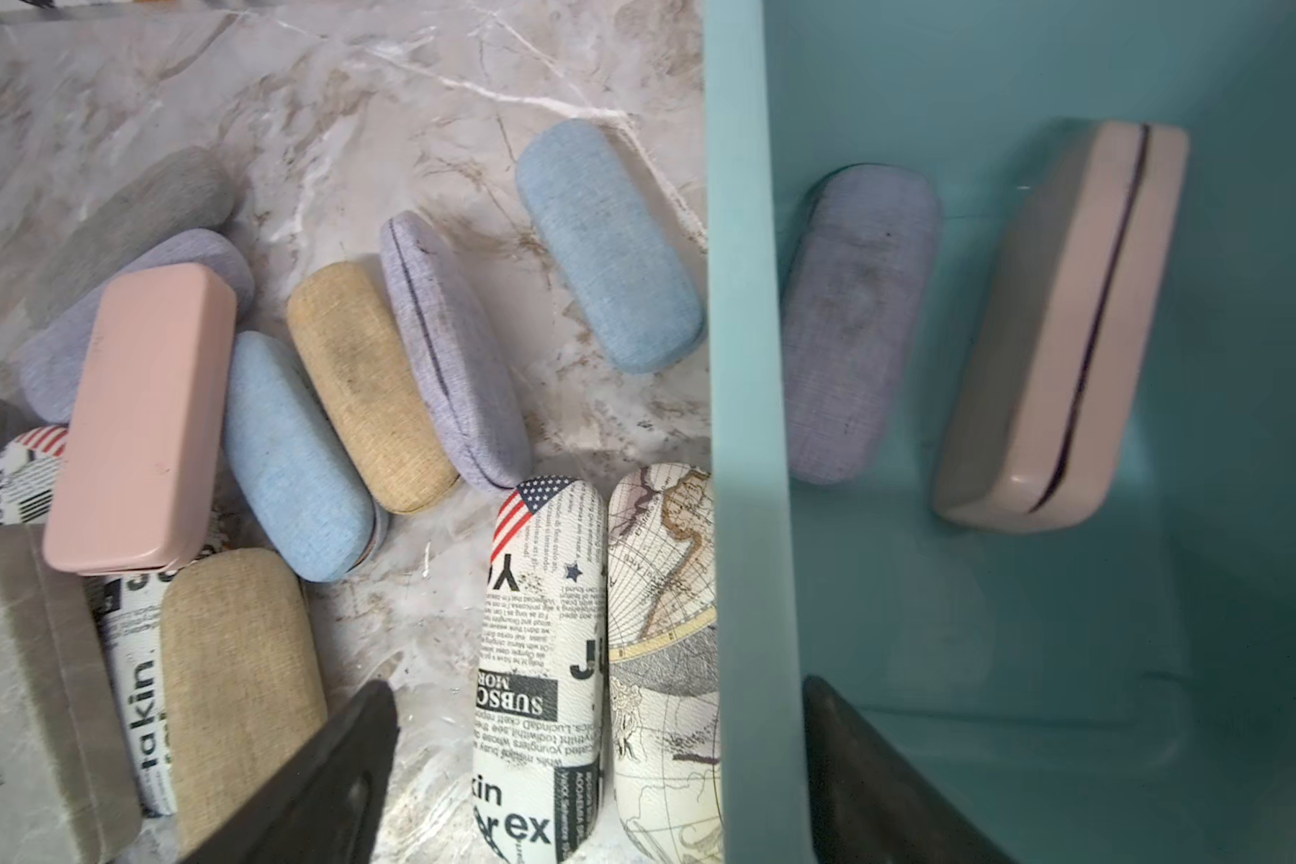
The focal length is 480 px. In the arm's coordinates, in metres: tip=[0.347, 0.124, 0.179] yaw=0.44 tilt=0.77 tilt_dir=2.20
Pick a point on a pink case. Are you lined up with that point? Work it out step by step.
Pink case: at (132, 499)
Going straight down, the gripper lands at: (649, 638)
Offset right in the picture ≈ -0.259 m
Offset up in the picture ≈ 0.059 m
Picture right, in the arm's axes = (cos(yaw), sin(yaw)) = (cos(0.44), sin(0.44)) = (0.905, 0.426)
Picture up, in the arm's axes = (-sin(yaw), cos(yaw)) = (-0.426, 0.905)
Move = offset right × picture right + offset up × picture up = -0.259 × (0.905, 0.426) + 0.059 × (-0.426, 0.905) = (-0.260, -0.057) m
Goal = tip + move = (0.347, 0.124) + (-0.260, -0.057) = (0.087, 0.067) m
Length of the move = √((-0.260)² + (-0.057)²) = 0.266 m
Lined up (within 0.02 m)? 0.266 ≥ 0.02, so no
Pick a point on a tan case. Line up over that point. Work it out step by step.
Tan case: at (1034, 436)
Going straight down, the gripper lands at: (649, 638)
Offset right in the picture ≈ 0.145 m
Offset up in the picture ≈ 0.071 m
Picture right, in the arm's axes = (cos(yaw), sin(yaw)) = (cos(0.44), sin(0.44)) = (0.905, 0.426)
Picture up, in the arm's axes = (-sin(yaw), cos(yaw)) = (-0.426, 0.905)
Move = offset right × picture right + offset up × picture up = 0.145 × (0.905, 0.426) + 0.071 × (-0.426, 0.905) = (0.101, 0.126) m
Goal = tip + move = (0.347, 0.124) + (0.101, 0.126) = (0.448, 0.250) m
Length of the move = √(0.101² + 0.126²) = 0.161 m
Lined up before the move (within 0.02 m)? 0.161 ≥ 0.02, so no
